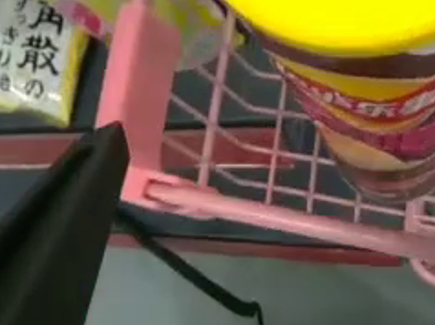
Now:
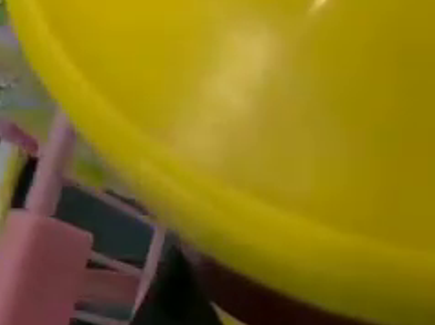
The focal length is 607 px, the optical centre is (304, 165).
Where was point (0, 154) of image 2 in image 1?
[63, 41]
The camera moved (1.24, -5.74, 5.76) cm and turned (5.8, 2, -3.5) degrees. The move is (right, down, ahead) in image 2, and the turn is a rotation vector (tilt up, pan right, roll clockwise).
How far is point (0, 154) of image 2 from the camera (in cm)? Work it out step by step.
In image 1: (63, 41)
Lens distortion: small
With the camera's turn undone = (63, 41) rotated by (-5.8, -2, 3.5) degrees = (49, 88)
Disparity in y = 88 - 154 = -66 px
Pixels from centre = 88 - 165 = -77 px
Depth = (focal length · move down - pixels from centre · move ahead) / disparity = (607 · (-5.74) - (-77) · 5.76) / (-66) = (-3484.18 - (-443.52)) / (-66) = -3040.66 / (-66) = 46.1 cm
